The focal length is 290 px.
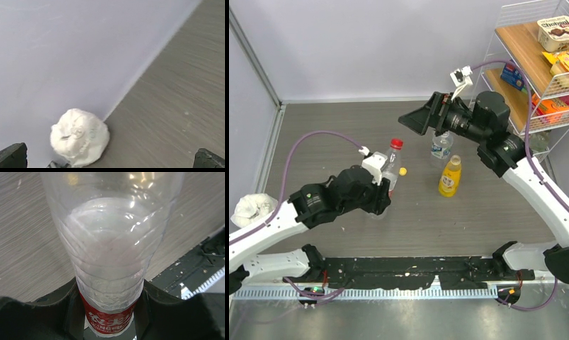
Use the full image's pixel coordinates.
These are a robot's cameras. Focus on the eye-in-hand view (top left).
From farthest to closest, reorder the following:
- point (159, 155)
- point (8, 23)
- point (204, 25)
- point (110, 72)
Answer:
point (110, 72) > point (204, 25) > point (8, 23) > point (159, 155)

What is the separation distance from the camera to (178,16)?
2.926 feet

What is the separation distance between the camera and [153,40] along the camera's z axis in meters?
0.885

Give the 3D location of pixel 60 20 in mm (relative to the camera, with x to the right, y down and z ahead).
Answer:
(-129, -158, 743)

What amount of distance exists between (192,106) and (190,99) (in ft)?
0.066

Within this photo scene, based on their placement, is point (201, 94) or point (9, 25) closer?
point (201, 94)

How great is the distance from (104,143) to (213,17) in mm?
431

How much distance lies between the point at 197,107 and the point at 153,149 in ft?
0.449

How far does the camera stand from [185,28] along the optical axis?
2.674 feet

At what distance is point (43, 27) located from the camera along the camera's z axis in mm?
730

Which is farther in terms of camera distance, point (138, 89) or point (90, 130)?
point (138, 89)

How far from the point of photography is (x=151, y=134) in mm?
674

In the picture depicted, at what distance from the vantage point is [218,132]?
56.4 centimetres

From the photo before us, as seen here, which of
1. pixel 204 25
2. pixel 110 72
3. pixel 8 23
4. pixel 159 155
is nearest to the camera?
pixel 159 155

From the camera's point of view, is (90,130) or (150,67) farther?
(150,67)

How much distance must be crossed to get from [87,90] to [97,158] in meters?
0.211

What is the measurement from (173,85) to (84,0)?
31.0 centimetres

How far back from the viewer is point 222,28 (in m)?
0.719

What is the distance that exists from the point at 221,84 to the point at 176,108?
0.366ft

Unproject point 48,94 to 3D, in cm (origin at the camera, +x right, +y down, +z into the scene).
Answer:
(-17.7, 2.9, 79.6)

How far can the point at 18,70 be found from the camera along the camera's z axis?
73.7cm

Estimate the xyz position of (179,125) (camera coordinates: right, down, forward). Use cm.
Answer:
(15.0, 9.4, 63.5)

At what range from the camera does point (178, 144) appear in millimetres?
609
